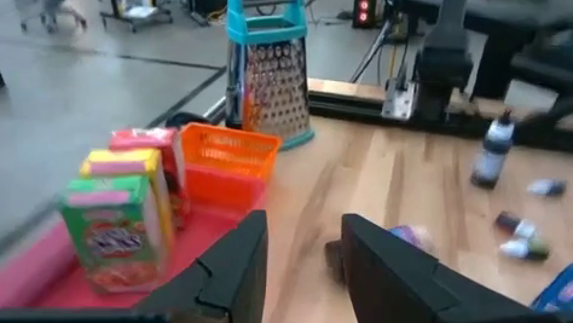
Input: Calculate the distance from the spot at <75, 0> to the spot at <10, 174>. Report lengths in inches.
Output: 144.4 in.
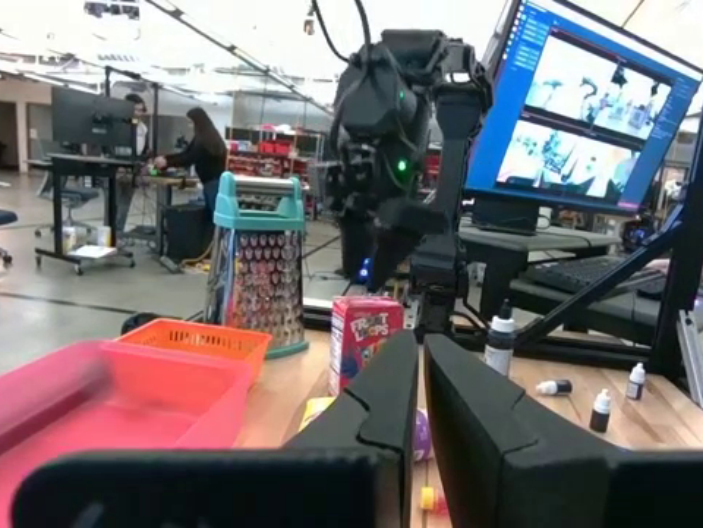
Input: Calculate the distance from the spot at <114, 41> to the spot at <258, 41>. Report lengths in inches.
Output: 50.9 in.
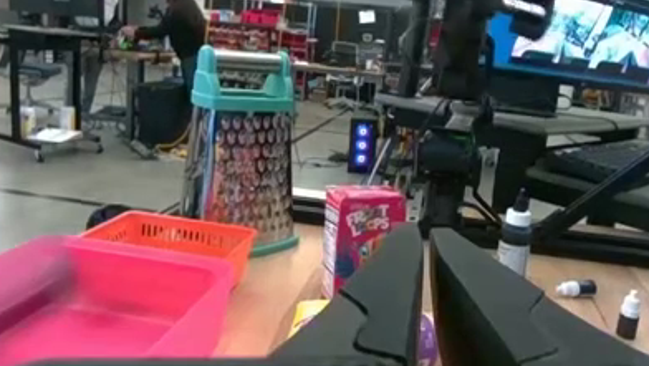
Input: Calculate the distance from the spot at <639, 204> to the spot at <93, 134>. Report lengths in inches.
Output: 137.4 in.
